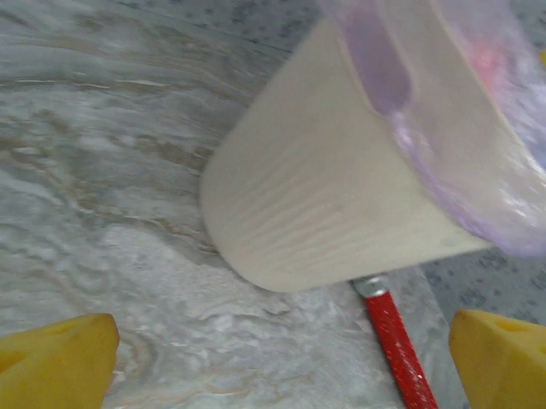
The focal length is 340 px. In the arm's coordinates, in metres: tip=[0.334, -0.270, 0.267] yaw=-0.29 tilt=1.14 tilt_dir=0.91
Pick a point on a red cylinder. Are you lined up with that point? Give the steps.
Red cylinder: at (397, 349)
Going straight down, the gripper lands at: (85, 384)
Error right in the image ≈ 0.376 m
Error up in the image ≈ 0.058 m
Image right, in the arm's axes = (cos(yaw), sin(yaw)) = (cos(-0.29), sin(-0.29)) = (0.958, -0.286)
Image up, in the arm's axes = (-sin(yaw), cos(yaw)) = (0.286, 0.958)
Move = error right × image right + error up × image up = 0.376 × (0.958, -0.286) + 0.058 × (0.286, 0.958) = (0.377, -0.052) m
Target = tip + move = (0.334, -0.270) + (0.377, -0.052) = (0.711, -0.322) m
Length of the move = √(0.377² + (-0.052)²) = 0.381 m
Lined up (within 0.02 m)? 0.381 ≥ 0.02, so no
